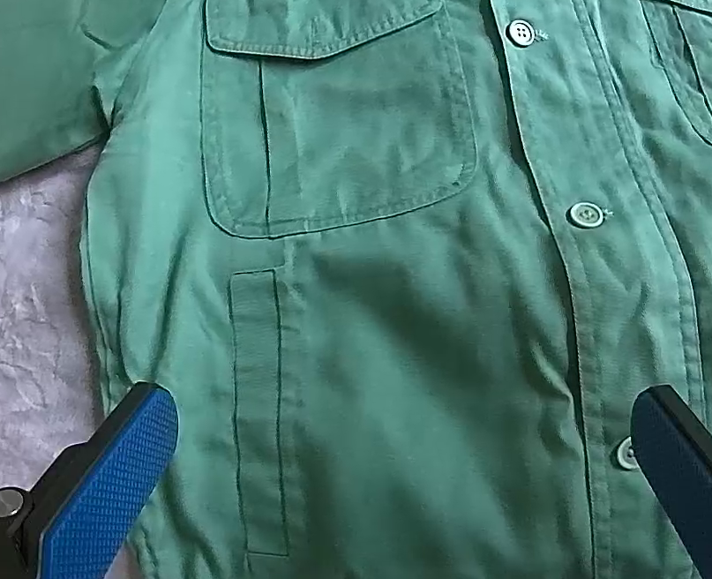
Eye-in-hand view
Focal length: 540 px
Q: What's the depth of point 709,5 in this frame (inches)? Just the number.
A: 9.1
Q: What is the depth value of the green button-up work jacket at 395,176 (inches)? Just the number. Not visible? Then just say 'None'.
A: 9.5
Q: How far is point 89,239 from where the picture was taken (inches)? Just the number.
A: 9.9
